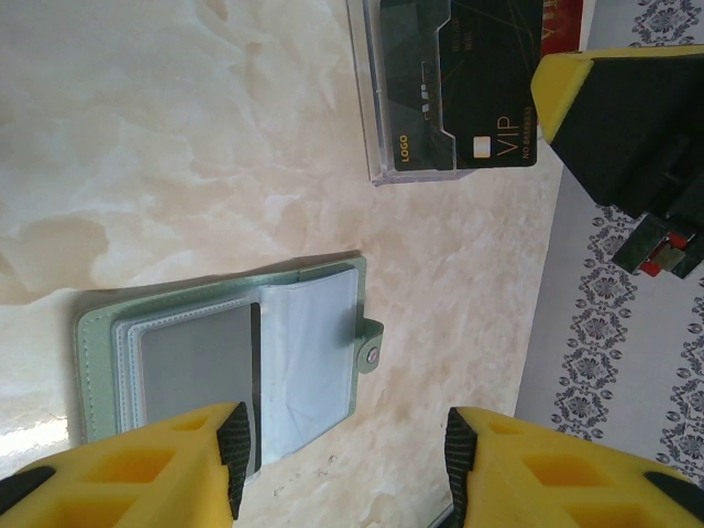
[request] Measured from the gripper's fingertips, which is farther: the dark grey card at column 204, row 364 or the tray at column 380, row 132?
[reply] the tray
[request] Where the black VIP card at column 484, row 77 currently is, that's where the dark grey card at column 204, row 364 should go; what's the move in the camera's left/right, up/down and forward/back directions?
[reply] right 12.6 cm, up 13.4 cm, forward 4.5 cm
